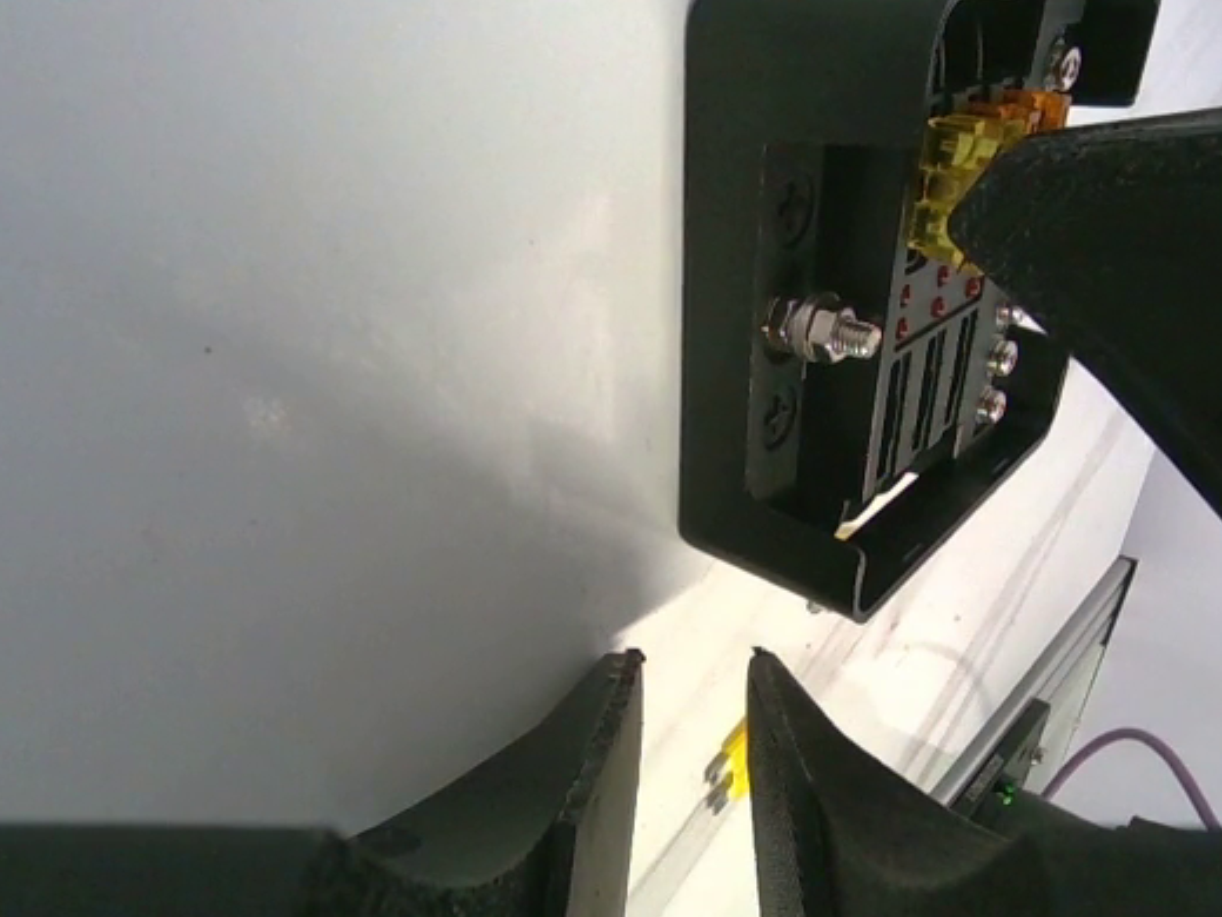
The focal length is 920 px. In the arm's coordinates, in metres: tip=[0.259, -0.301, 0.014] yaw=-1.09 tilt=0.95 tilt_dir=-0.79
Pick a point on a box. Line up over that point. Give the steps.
Box: at (764, 269)
Going straight down, the gripper lands at: (615, 641)
Error right in the image ≈ 0.018 m
Error up in the image ≈ 0.061 m
Image right, in the arm's axes = (cos(yaw), sin(yaw)) = (cos(-1.09), sin(-1.09)) = (0.462, -0.887)
Image up, in the arm's axes = (-sin(yaw), cos(yaw)) = (0.887, 0.462)
Move = error right × image right + error up × image up = 0.018 × (0.462, -0.887) + 0.061 × (0.887, 0.462) = (0.062, 0.012) m
New position = tip + move = (0.259, -0.301) + (0.062, 0.012) = (0.321, -0.289) m
Distance to move = √(0.062² + 0.012²) = 0.063 m
Lined up before the move (within 0.02 m)? 0.063 ≥ 0.02, so no
